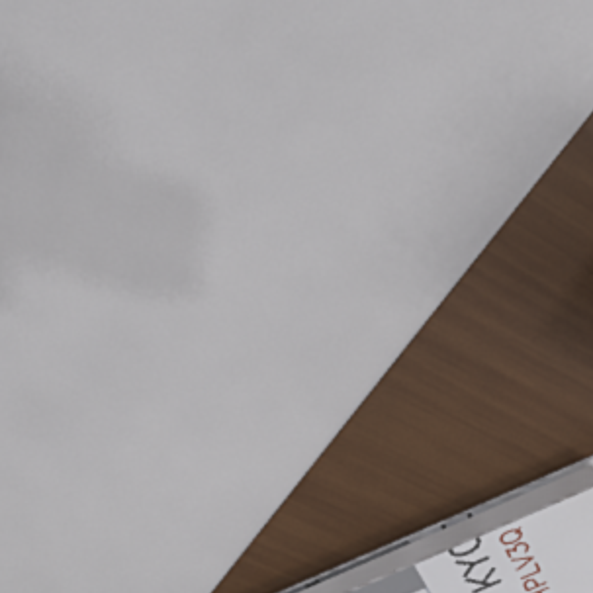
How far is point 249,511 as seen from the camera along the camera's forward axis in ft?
0.755

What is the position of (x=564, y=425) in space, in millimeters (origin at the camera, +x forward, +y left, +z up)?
(225, -61, -29)

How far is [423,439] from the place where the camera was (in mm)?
223

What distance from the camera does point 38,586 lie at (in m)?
0.235

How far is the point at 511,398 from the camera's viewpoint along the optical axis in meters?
0.219

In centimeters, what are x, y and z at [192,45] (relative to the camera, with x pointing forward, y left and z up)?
(17.5, 1.9, 4.5)

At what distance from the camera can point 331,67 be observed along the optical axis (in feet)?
0.589

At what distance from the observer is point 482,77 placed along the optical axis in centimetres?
18.3

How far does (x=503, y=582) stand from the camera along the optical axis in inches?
9.23

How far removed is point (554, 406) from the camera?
222mm

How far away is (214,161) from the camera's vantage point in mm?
187
